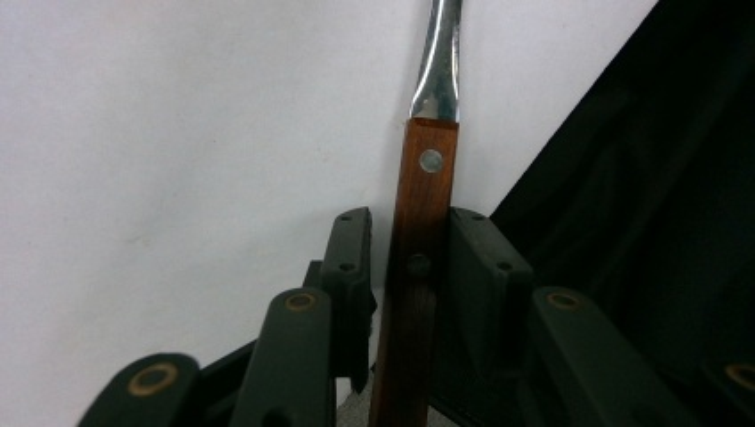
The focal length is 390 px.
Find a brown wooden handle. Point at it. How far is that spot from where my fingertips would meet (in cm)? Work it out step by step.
Where the fingertips would meet: pixel (410, 239), depth: about 11.4 cm
Brown wooden handle: pixel (426, 178), depth: about 9.2 cm
Ahead = object depth - fingertip depth = 9.2 - 11.4 = -2.2 cm
Right of the fingertips: about 0.2 cm
Down from the fingertips: about -1.6 cm
Straight-line distance = sqrt(ahead^2 + right^2 + down^2) = sqrt((-2.2)^2 + 0.2^2 + (-1.6)^2) = 2.7 cm
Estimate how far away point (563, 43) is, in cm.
10.4
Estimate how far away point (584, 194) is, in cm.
16.5
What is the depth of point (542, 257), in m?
0.172
